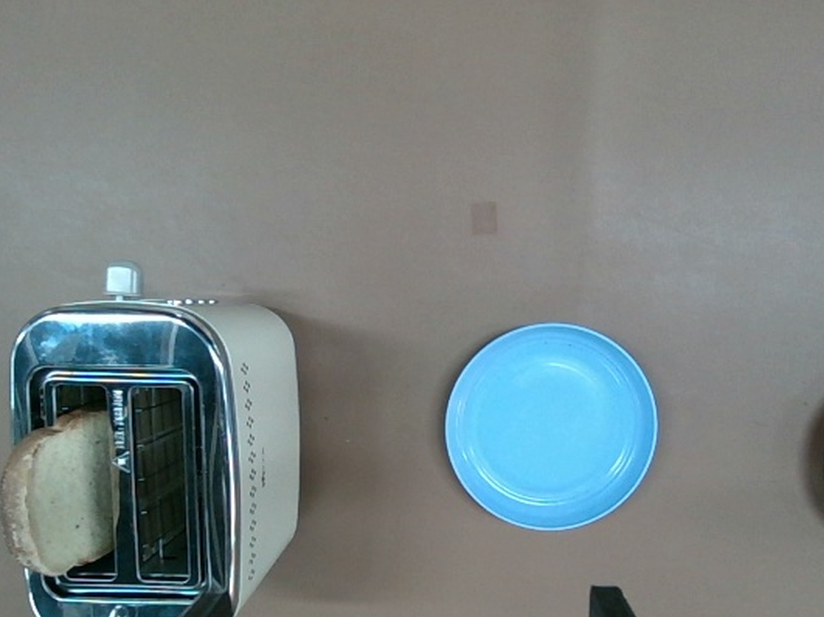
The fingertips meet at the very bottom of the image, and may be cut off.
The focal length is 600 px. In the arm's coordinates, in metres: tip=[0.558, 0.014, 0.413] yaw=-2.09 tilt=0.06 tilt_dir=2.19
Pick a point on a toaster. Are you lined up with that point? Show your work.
Toaster: pixel (162, 464)
Going straight down, the gripper lands at: (453, 379)
Error right in the picture ~ -0.209 m
Error up in the picture ~ -0.037 m
Picture right, in the arm's axes = (cos(yaw), sin(yaw)) = (cos(-2.09), sin(-2.09)) = (-0.496, -0.868)
Picture up, in the arm's axes = (-sin(yaw), cos(yaw)) = (0.868, -0.496)
Move = error right * picture right + error up * picture up = -0.209 * (-0.496, -0.868) + (-0.037) * (0.868, -0.496) = (0.072, 0.200) m
Goal = tip + move = (0.558, 0.014) + (0.072, 0.200) = (0.630, 0.214) m
Distance to move = sqrt(0.072**2 + 0.200**2) = 0.213 m
Lined up (within 0.02 m)? 0.213 >= 0.02, so no
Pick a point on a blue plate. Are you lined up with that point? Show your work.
Blue plate: pixel (553, 425)
Going straight down, the gripper lands at: (453, 379)
Error right in the picture ~ 0.095 m
Error up in the picture ~ -0.045 m
Picture right, in the arm's axes = (cos(yaw), sin(yaw)) = (cos(-2.09), sin(-2.09)) = (-0.496, -0.868)
Picture up, in the arm's axes = (-sin(yaw), cos(yaw)) = (0.868, -0.496)
Move = error right * picture right + error up * picture up = 0.095 * (-0.496, -0.868) + (-0.045) * (0.868, -0.496) = (-0.086, -0.060) m
Goal = tip + move = (0.558, 0.014) + (-0.086, -0.060) = (0.472, -0.046) m
Distance to move = sqrt((-0.086)**2 + (-0.060)**2) = 0.105 m
Lined up (within 0.02 m)? 0.105 >= 0.02, so no
